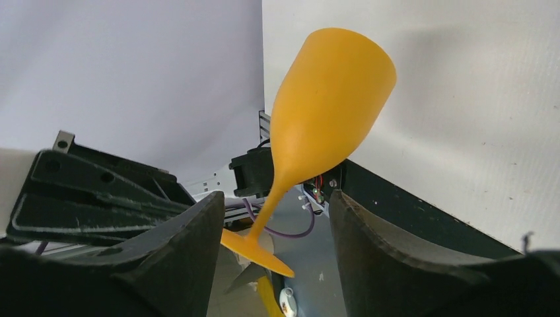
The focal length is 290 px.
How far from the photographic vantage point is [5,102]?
1.881 ft

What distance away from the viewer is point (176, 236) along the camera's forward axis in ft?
0.278

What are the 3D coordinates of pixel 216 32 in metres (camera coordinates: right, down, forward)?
(-0.152, -0.308, 0.678)

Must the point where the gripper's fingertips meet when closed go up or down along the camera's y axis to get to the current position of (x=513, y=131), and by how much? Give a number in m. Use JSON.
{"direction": "up", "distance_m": 0.041}

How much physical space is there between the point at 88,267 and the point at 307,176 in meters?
0.171

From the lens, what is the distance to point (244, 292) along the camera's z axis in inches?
112.89

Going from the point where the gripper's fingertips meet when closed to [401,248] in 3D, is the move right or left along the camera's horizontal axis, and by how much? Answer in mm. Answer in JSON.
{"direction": "right", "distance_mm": 33}

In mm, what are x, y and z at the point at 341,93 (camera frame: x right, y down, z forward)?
(41, -46, 193)

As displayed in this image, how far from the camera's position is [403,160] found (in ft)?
1.086

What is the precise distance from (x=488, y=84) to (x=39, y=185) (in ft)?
1.121

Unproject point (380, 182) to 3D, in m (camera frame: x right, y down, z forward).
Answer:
(0.132, 0.028, 0.375)

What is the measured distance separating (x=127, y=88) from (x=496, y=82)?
2.230ft

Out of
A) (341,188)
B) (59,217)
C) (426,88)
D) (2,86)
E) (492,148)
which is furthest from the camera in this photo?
(2,86)

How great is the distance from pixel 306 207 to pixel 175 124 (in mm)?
394

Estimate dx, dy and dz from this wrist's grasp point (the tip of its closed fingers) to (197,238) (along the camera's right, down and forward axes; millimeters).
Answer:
(-28, 9, -50)

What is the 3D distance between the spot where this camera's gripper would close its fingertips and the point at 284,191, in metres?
0.058

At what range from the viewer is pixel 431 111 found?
0.287 metres

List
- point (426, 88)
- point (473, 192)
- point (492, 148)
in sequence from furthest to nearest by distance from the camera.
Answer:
1. point (426, 88)
2. point (473, 192)
3. point (492, 148)

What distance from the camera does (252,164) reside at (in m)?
0.479

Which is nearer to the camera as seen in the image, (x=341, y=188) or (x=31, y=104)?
(x=341, y=188)

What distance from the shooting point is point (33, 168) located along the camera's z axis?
0.601 ft

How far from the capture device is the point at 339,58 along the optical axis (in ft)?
0.638

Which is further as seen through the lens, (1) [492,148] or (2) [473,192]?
(2) [473,192]

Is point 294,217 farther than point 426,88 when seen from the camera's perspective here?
Yes

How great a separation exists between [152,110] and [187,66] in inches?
5.36

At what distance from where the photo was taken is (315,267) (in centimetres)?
60.6

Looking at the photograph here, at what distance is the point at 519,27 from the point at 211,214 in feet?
0.830
